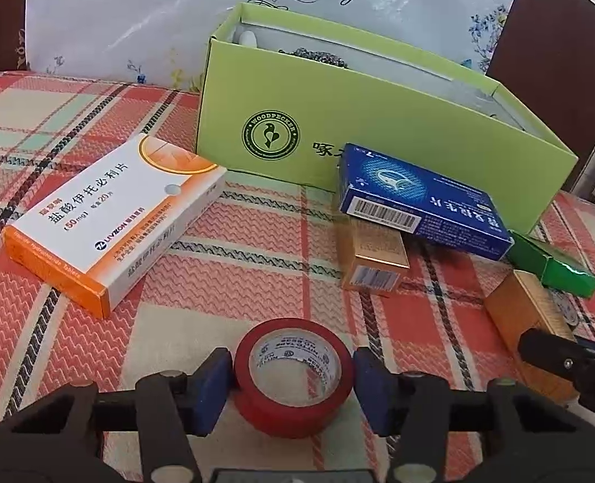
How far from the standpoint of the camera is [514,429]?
0.069 meters

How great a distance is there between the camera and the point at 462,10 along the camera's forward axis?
336mm

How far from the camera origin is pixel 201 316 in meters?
0.179

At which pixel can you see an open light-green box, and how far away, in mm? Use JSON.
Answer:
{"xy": [370, 125], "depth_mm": 248}

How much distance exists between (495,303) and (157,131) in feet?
0.848

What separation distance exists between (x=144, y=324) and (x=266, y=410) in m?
0.072

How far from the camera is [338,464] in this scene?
5.55 inches

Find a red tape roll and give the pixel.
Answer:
(293, 401)

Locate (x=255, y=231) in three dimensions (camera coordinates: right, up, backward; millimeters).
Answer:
(-24, 5, -230)

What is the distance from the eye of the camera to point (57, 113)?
275 mm

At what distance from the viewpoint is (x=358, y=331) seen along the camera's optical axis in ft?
0.637

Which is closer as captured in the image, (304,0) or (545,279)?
(545,279)

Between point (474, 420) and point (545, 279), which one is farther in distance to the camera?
point (545, 279)

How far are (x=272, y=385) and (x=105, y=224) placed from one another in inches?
4.16

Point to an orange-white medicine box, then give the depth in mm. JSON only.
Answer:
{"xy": [116, 219], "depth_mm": 182}

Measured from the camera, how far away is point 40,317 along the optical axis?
0.152m

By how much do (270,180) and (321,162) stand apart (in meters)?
0.036

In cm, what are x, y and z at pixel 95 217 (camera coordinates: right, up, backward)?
(-9.6, 1.2, -17.9)

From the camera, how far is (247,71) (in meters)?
0.223

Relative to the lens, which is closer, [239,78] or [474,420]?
[474,420]
